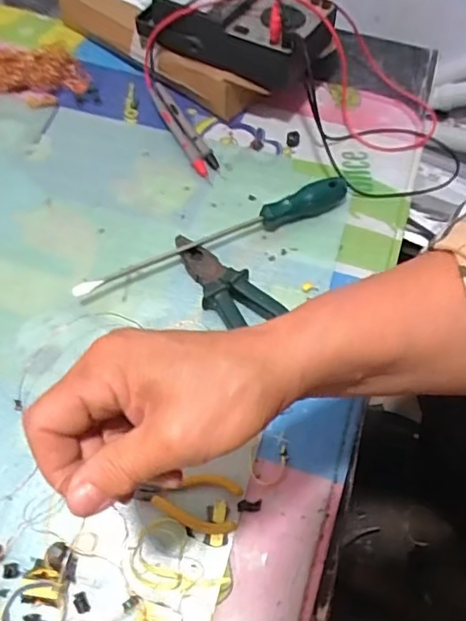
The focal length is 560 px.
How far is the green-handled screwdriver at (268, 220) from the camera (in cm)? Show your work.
Edges: (72, 290), (347, 187)
Actual span across the view ≈ 28.8 cm
Span in the image = √((347 - 72)² + (290 - 187)²) = 294 px
Depth = focal length · actual span / span in the image = 560 · 28.8 / 294 = 54.9 cm
